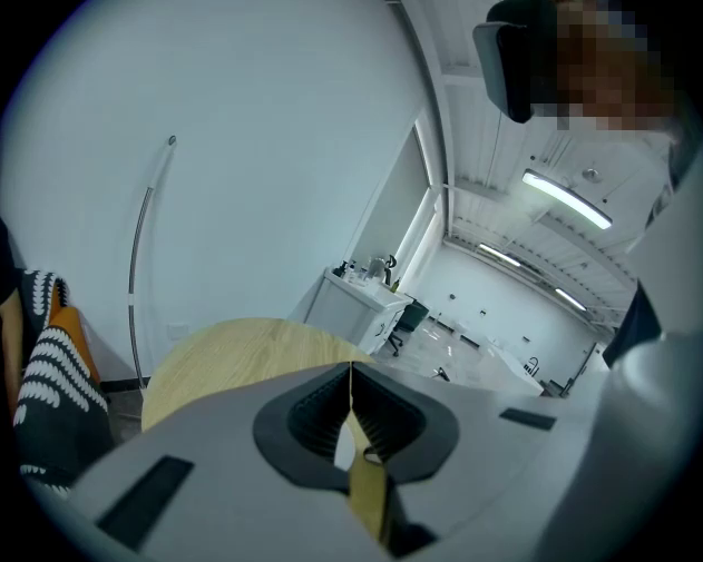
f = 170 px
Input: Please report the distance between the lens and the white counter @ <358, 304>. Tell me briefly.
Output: About 1.06 m.
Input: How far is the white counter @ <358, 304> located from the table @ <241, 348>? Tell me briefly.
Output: Best guess: 0.78 m.
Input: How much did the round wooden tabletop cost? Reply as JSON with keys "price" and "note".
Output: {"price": null, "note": "can't tell the price from a photo"}
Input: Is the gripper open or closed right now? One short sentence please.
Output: The gripper looks closed, or nearly so, with its jaws meeting at the tips.
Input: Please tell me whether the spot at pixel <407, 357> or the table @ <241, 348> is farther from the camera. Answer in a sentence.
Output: That would be the spot at pixel <407, 357>.
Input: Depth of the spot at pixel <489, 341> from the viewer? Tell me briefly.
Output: 3.89 m or so.
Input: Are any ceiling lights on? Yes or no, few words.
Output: Yes, several are lit.
